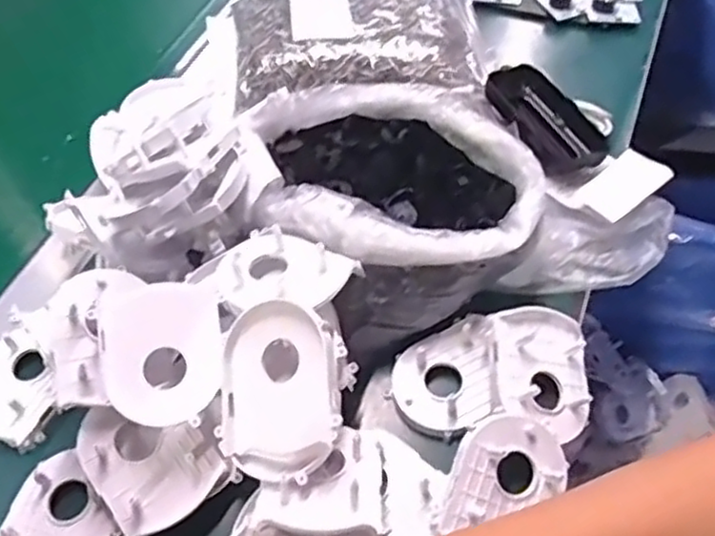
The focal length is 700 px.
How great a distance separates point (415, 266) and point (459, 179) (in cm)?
10.2

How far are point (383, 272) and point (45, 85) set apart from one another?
2.336ft

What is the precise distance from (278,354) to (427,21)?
36.5 centimetres

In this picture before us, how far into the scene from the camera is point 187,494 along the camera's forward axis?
393 mm

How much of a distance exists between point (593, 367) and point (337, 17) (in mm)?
519

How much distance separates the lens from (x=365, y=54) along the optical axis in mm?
559

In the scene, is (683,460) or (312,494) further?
(312,494)

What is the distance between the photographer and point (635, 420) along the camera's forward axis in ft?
2.777

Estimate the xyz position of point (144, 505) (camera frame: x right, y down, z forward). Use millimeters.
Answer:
(-118, 131, 386)

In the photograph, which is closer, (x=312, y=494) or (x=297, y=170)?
(x=312, y=494)

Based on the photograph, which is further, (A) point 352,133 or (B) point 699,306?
(B) point 699,306

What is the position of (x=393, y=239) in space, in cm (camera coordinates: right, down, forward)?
(2.1, -1.7, 41.7)

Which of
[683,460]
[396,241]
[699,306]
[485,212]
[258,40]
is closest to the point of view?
[683,460]

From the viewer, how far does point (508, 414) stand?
409 mm

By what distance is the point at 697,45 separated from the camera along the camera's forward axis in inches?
42.03

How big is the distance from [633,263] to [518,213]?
0.097 meters

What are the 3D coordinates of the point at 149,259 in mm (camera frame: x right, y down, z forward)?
(-134, -5, 449)

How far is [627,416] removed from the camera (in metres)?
0.848

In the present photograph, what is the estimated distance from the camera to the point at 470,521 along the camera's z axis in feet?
1.238

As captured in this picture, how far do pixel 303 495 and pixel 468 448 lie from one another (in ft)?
0.314

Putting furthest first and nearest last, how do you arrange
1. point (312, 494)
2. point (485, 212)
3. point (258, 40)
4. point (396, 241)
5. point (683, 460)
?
point (258, 40)
point (485, 212)
point (396, 241)
point (312, 494)
point (683, 460)

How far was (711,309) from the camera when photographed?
744mm

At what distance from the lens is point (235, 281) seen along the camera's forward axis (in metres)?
0.406
